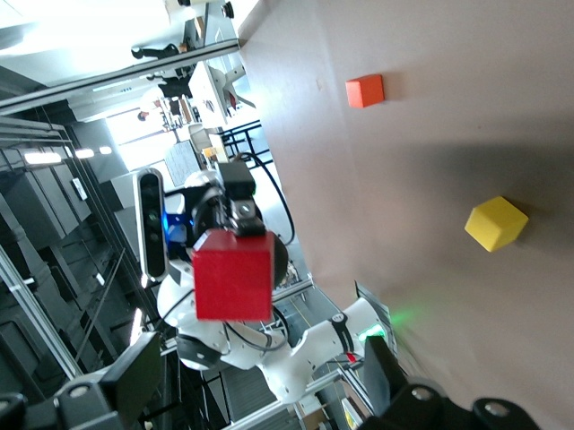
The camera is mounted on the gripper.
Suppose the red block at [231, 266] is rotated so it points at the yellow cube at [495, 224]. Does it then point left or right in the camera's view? Right.
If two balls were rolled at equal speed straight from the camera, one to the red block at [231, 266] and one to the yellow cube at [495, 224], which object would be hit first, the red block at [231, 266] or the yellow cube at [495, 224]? The red block.
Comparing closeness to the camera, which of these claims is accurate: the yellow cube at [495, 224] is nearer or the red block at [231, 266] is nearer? The red block is nearer.
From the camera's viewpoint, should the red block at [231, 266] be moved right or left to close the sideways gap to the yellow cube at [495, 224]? Right.
